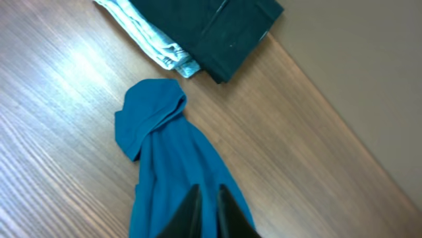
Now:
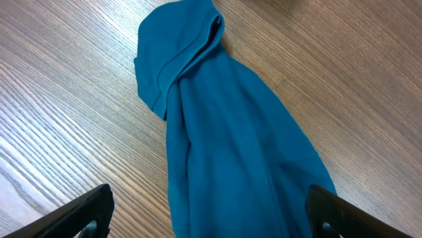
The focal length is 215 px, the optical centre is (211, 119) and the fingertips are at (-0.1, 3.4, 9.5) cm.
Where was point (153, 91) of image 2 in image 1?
[129, 138]
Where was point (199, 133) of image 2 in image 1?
[162, 172]
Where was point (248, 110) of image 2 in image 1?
[197, 158]
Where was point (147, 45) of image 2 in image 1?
[132, 105]
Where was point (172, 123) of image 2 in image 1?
[145, 162]
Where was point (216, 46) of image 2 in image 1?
[179, 113]
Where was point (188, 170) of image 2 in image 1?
[153, 198]
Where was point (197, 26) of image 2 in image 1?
[168, 98]
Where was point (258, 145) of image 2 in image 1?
[202, 183]
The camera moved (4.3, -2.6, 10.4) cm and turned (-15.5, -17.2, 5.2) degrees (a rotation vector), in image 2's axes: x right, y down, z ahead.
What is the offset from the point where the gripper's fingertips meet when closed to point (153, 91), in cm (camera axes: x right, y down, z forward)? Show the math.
Same point in image 1: (129, 138)
Lens distortion: small
Corrected for the turn = (129, 138) rotated by (15.5, 17.2, -5.2) degrees = (196, 84)
Disparity in x = 196 − 153 = 43 px
Pixels from centre = 196 − 211 = -15 px
Depth = (focal length × move right − pixels from centre × move ahead) ÷ disparity = (215 × 4.3 − (-15) × 10.4) ÷ 43 = (924.5 − (-156)) ÷ 43 = 1080.5 ÷ 43 = 25.1 cm
Right of the camera = (x − centre x) × depth ÷ focal length = (153 − 211) × 25.1 ÷ 215 = -6.8 cm
Down from the camera = (y − centre y) × depth ÷ focal length = (91 − 119) × 25.1 ÷ 215 = -3.3 cm
From the fingertips = (right, down, depth) − fingertips = (-6.8, -3.3, 25.1) − (-0.1, 3.4, 9.5) = (-6.7, -6.7, 15.6) cm
Would closing now pinch that exact spot? no
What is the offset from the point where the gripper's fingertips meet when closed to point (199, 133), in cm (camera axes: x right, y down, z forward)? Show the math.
Same point in image 1: (162, 172)
Lens distortion: small
Corrected for the turn = (162, 172) rotated by (15.5, 17.2, -5.2) degrees = (230, 113)
Disparity in x = 230 − 199 = 31 px
Pixels from centre = 230 − 211 = 19 px
Depth = (focal length × move right − pixels from centre × move ahead) ÷ disparity = (215 × 4.3 − 19 × 10.4) ÷ 31 = (924.5 − 197.6) ÷ 31 = 726.9 ÷ 31 = 23.4 cm
Right of the camera = (x − centre x) × depth ÷ focal length = (199 − 211) × 23.4 ÷ 215 = -1.3 cm
Down from the camera = (y − centre y) × depth ÷ focal length = (133 − 119) × 23.4 ÷ 215 = 1.5 cm
From the fingertips = (right, down, depth) − fingertips = (-1.3, 1.5, 23.4) − (-0.1, 3.4, 9.5) = (-1.2, -1.9, 13.9) cm
Would closing now pinch that exact spot? no
